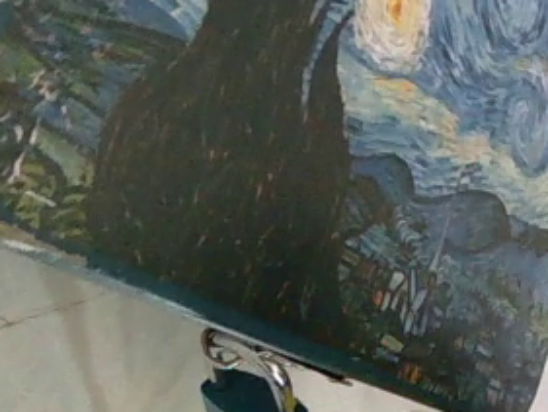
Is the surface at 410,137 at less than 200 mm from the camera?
yes
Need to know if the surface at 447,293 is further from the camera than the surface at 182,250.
yes
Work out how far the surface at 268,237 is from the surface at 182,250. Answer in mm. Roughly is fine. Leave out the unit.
16
